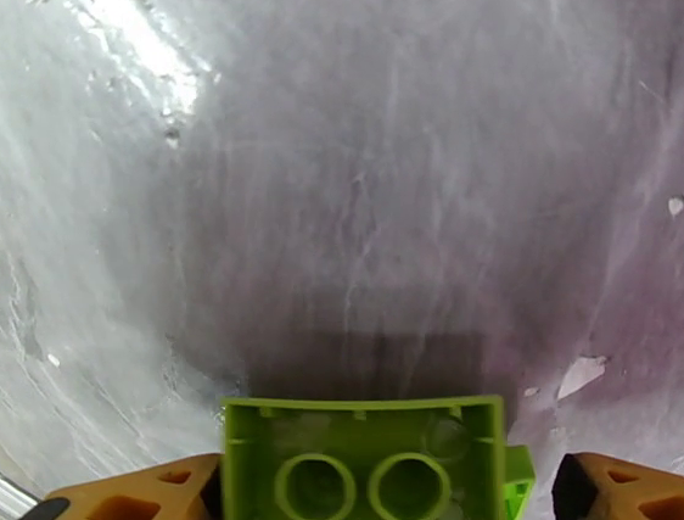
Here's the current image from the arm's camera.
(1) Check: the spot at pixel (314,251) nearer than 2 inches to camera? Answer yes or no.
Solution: No
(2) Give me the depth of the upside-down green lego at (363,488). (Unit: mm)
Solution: 84 millimeters
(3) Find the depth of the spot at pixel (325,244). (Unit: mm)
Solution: 76 millimeters
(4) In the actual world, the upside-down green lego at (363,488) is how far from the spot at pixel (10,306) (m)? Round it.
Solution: 0.08 meters
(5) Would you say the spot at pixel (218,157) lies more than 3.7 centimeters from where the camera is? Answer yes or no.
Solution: Yes
